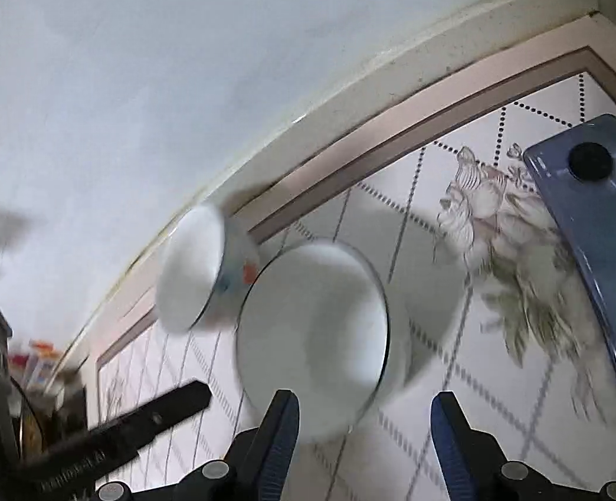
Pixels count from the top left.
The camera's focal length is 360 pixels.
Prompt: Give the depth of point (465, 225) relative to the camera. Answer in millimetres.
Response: Looking through the camera, point (465, 225) is about 209 mm away.

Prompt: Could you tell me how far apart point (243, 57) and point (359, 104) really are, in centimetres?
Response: Measured point to point, point (243, 57) and point (359, 104) are 10.0 cm apart.

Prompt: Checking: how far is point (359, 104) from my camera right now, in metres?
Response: The camera sees point (359, 104) at a depth of 0.280 m.

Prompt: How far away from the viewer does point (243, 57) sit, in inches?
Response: Relative to the camera, point (243, 57) sits at a depth of 9.5 in.

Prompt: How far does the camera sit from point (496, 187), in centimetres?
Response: The camera sees point (496, 187) at a depth of 20.2 cm.

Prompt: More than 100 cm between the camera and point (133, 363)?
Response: nope

